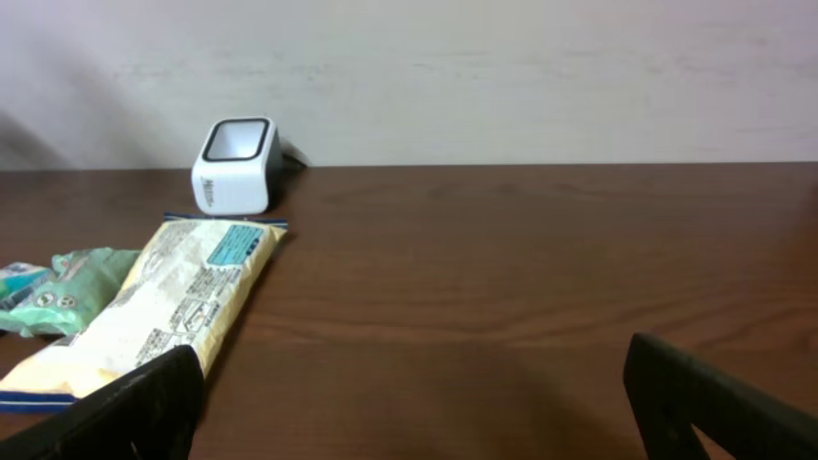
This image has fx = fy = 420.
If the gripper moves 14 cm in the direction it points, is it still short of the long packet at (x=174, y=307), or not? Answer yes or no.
Yes
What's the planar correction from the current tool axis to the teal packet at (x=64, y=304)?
27.0 cm left / 11.8 cm down
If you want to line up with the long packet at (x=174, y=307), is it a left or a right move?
Left
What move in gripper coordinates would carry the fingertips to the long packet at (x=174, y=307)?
18.0 cm left / 11.7 cm down / 19.2 cm forward
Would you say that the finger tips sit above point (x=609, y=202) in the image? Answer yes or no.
No
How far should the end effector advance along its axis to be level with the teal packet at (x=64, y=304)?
19.6 cm
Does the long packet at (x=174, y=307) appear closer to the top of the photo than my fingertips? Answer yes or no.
Yes
